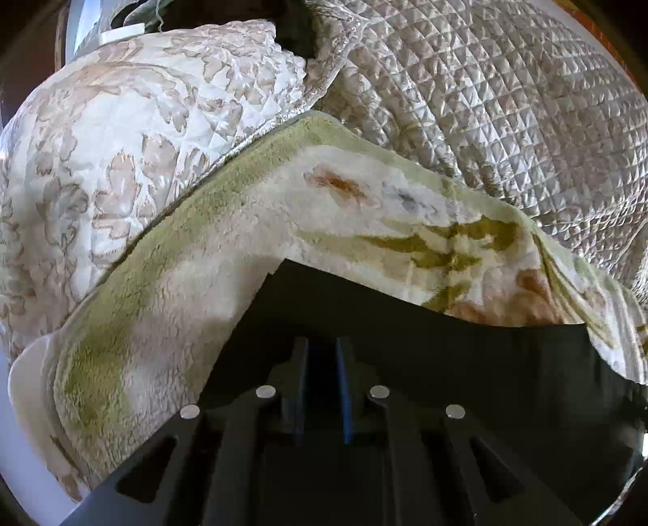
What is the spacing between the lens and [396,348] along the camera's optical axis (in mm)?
135

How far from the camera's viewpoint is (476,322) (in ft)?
0.551

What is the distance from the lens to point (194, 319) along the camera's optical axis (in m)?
0.122

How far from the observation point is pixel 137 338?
0.108 meters

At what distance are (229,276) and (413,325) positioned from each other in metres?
0.117

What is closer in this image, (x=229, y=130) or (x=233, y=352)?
(x=233, y=352)

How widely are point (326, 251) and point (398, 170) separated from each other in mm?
200

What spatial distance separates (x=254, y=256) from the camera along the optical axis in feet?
0.511

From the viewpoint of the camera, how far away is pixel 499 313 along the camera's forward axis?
175 millimetres

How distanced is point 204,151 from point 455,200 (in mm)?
298

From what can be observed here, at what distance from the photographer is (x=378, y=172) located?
0.273 metres

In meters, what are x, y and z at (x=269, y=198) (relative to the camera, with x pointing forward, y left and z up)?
(0.188, 0.040, 0.063)

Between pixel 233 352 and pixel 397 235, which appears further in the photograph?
pixel 397 235

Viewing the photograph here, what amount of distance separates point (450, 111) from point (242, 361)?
422 mm

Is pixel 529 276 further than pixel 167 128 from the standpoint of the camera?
Yes

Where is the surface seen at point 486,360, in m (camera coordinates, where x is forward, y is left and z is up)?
(0.137, -0.115, -0.058)

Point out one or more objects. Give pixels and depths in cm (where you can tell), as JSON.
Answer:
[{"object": "fleece blanket", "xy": [251, 227], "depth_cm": 16.8}, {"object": "quilted bedspread", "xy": [506, 101]}]

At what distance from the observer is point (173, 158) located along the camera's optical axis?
0.502 ft
